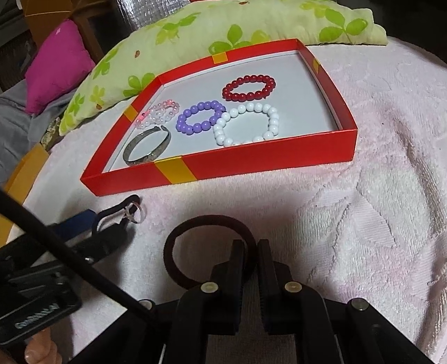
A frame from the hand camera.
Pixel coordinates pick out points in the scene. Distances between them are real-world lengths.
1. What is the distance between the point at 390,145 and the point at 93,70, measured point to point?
735 mm
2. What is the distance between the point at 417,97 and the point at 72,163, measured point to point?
552 mm
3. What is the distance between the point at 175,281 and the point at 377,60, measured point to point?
403 mm
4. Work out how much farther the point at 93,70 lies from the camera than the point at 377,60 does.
266 mm
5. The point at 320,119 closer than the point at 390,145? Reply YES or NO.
NO
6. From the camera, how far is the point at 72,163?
335 mm
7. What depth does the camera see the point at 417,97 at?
162 mm
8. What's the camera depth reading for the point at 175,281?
126 mm
